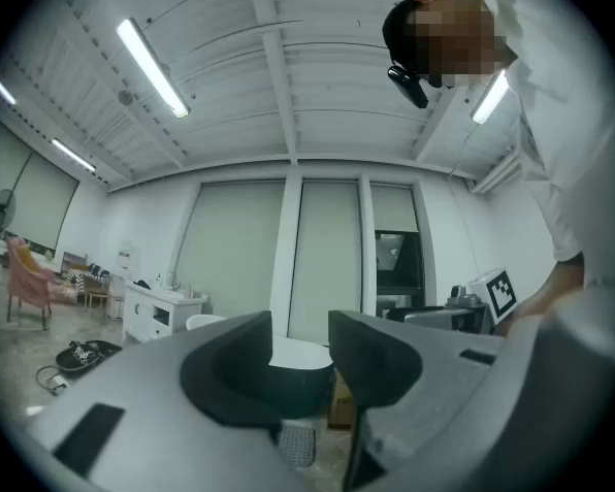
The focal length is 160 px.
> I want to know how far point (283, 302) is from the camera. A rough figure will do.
1.7m
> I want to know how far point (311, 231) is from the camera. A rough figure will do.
2.0m
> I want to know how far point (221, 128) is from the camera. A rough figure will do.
1.6m
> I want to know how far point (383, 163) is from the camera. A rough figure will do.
2.0m
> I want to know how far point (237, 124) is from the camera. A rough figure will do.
1.6m
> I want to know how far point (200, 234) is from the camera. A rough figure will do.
2.1m
